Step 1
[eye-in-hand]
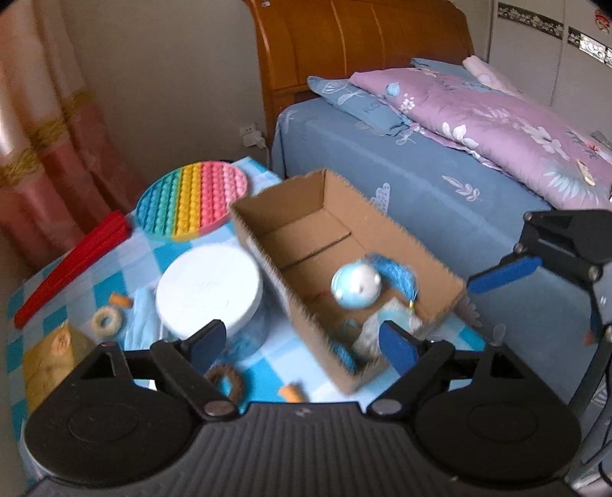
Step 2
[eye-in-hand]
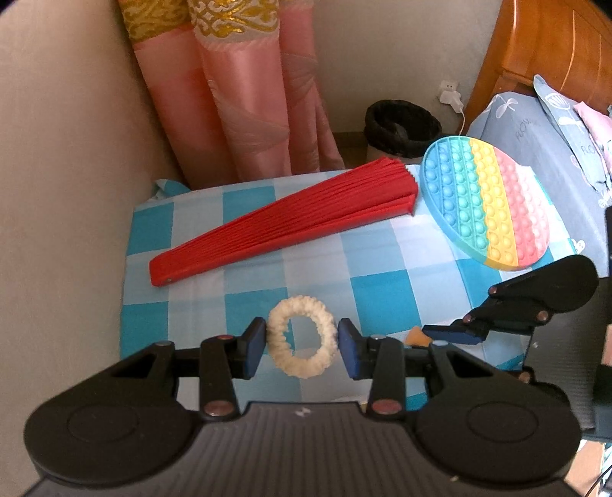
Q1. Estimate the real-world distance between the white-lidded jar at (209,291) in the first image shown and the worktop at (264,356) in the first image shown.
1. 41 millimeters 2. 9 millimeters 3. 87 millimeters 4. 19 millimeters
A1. 3.

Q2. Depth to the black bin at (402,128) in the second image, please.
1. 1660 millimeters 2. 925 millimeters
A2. 2.

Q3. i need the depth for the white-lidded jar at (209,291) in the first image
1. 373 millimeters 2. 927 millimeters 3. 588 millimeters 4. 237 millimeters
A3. 4.

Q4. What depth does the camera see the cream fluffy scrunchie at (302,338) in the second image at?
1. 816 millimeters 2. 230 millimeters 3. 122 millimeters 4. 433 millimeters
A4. 2.

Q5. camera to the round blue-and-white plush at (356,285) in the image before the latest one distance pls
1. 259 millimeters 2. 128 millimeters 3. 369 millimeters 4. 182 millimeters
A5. 1.

